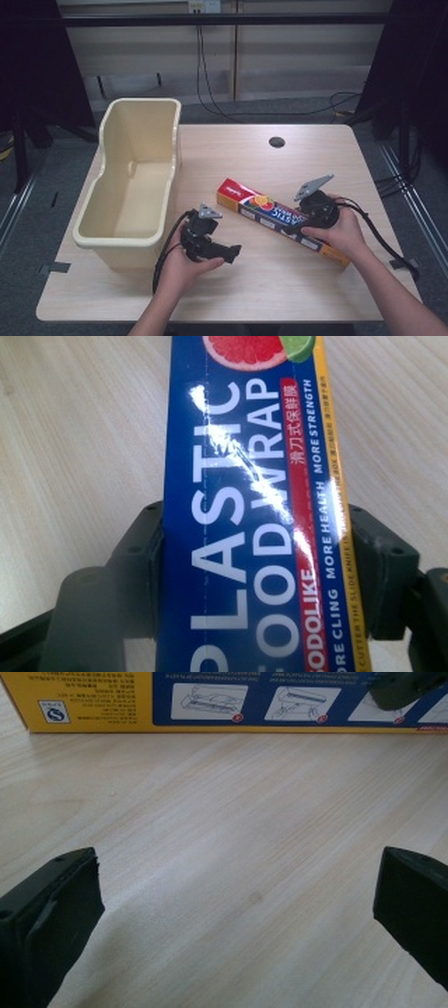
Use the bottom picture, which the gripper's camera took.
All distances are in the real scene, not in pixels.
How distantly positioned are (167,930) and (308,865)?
0.07 meters

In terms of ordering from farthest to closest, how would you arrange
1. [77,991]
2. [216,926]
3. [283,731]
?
[283,731]
[216,926]
[77,991]

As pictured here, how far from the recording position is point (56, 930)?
6.7 cm

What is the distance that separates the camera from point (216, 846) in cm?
14.6

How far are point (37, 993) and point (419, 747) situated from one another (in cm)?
24.4

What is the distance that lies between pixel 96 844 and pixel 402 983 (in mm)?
150

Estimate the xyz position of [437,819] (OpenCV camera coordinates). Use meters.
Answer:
(0.125, -0.012, 0.185)

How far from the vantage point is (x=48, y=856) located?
127mm

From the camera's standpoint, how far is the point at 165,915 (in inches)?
5.03

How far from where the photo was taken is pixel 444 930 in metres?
0.07

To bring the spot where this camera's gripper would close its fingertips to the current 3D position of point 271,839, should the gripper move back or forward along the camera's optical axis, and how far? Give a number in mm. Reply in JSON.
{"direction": "forward", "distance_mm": 40}

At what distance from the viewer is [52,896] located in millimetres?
66

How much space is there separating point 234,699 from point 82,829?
99mm

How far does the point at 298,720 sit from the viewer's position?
178 mm

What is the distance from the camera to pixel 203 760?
0.544ft

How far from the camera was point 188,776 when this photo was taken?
0.16 metres

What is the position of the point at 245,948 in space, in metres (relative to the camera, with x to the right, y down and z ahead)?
(0.009, 0.046, 0.129)

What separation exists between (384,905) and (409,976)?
71 millimetres

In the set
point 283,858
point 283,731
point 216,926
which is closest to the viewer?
point 216,926

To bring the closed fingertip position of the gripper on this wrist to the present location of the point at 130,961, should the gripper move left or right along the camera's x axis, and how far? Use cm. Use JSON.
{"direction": "left", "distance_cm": 4.0}

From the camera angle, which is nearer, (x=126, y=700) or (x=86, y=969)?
(x=86, y=969)

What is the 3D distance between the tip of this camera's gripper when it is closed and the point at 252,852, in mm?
37

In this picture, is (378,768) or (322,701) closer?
(322,701)

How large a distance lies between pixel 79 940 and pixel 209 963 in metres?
0.06

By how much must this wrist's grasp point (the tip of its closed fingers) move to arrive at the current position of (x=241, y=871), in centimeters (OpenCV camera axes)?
(0.5, 0.7, 3.0)

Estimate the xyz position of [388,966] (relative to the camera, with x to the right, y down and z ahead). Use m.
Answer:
(0.074, 0.057, 0.140)

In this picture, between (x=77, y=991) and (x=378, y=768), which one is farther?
(x=378, y=768)
